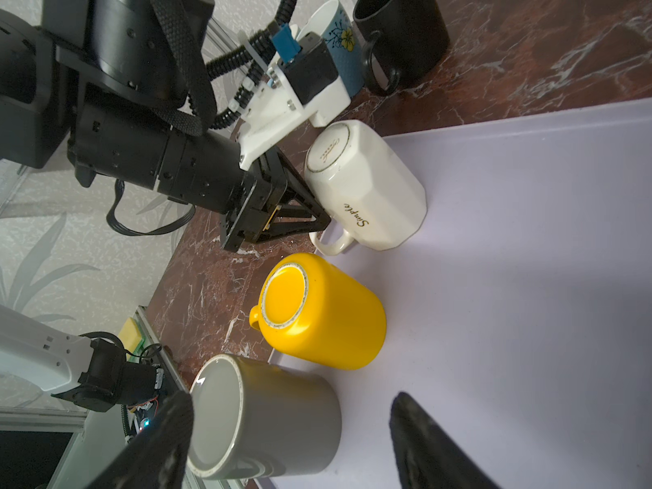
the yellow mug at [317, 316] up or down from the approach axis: down
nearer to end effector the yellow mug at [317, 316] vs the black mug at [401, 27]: yellow mug
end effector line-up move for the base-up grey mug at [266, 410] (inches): left by 0.5, down by 3.9
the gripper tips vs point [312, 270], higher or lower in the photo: lower
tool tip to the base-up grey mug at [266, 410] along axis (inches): 2.5
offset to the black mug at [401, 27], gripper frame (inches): right by 5.3, up by 6.1, forward by 12.5
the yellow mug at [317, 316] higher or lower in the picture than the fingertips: higher
